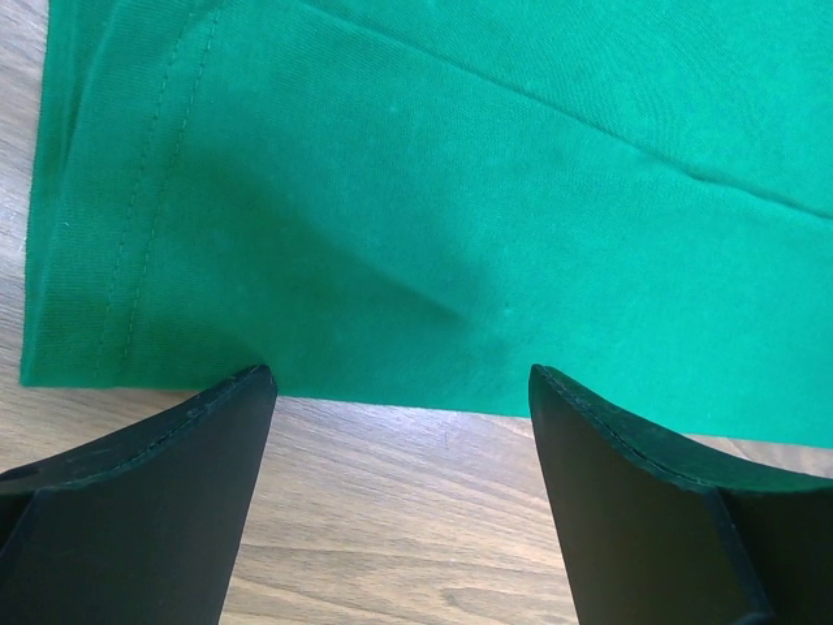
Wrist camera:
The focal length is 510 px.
To be level with the green t-shirt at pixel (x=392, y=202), the gripper must still advance 4.0 cm.
Measured left/right from the fingertips, the green t-shirt sits 0.2 cm left.
